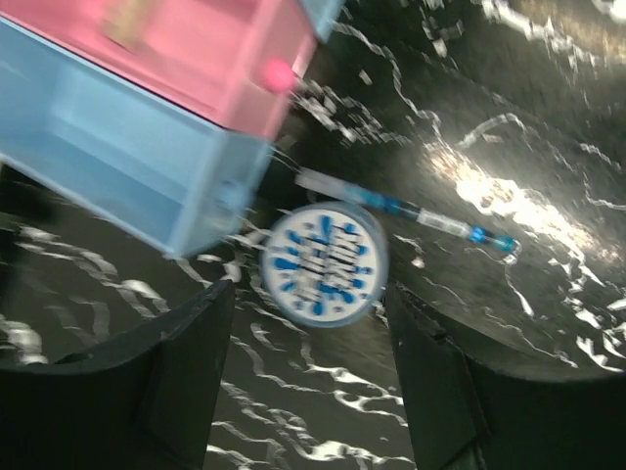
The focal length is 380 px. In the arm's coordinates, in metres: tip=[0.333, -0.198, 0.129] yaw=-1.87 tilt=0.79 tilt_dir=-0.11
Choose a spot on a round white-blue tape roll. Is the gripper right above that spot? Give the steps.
Round white-blue tape roll: at (325, 258)
Going straight down, the gripper lands at: (327, 268)
Error right in the picture ≈ -0.001 m
Error up in the picture ≈ 0.005 m
Picture right, in the arm's axes = (cos(yaw), sin(yaw)) = (cos(-1.87), sin(-1.87)) = (-0.295, -0.956)
Picture up, in the arm's axes = (-sin(yaw), cos(yaw)) = (0.956, -0.295)
Move = error right × picture right + error up × picture up = -0.001 × (-0.295, -0.956) + 0.005 × (0.956, -0.295) = (0.005, -0.001) m
Target = tip + move = (0.333, -0.198) + (0.005, -0.001) = (0.338, -0.199) m
Length of the move = √(0.005² + (-0.001)²) = 0.005 m
Lined up (within 0.02 m)? 0.005 < 0.02, so yes
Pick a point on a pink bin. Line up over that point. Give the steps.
Pink bin: at (211, 56)
Going straight down, the gripper lands at: (327, 268)
Error right in the picture ≈ -0.092 m
Error up in the picture ≈ 0.131 m
Picture right, in the arm's axes = (cos(yaw), sin(yaw)) = (cos(-1.87), sin(-1.87)) = (-0.295, -0.956)
Picture up, in the arm's axes = (-sin(yaw), cos(yaw)) = (0.956, -0.295)
Move = error right × picture right + error up × picture up = -0.092 × (-0.295, -0.956) + 0.131 × (0.956, -0.295) = (0.152, 0.049) m
Target = tip + move = (0.333, -0.198) + (0.152, 0.049) = (0.485, -0.149) m
Length of the move = √(0.152² + 0.049²) = 0.160 m
Lined up already (within 0.02 m)? 0.160 ≥ 0.02, so no
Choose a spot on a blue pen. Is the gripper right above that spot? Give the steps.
Blue pen: at (335, 188)
Going straight down, the gripper lands at: (327, 268)
Error right in the picture ≈ -0.005 m (measured in the arm's xy plane; from this camera angle, the point appears right of the landing spot)
Error up in the picture ≈ 0.042 m
Picture right, in the arm's axes = (cos(yaw), sin(yaw)) = (cos(-1.87), sin(-1.87)) = (-0.295, -0.956)
Picture up, in the arm's axes = (-sin(yaw), cos(yaw)) = (0.956, -0.295)
Move = error right × picture right + error up × picture up = -0.005 × (-0.295, -0.956) + 0.042 × (0.956, -0.295) = (0.042, -0.008) m
Target = tip + move = (0.333, -0.198) + (0.042, -0.008) = (0.375, -0.206) m
Length of the move = √(0.042² + (-0.008)²) = 0.043 m
Lined up (within 0.02 m)? 0.043 ≥ 0.02, so no
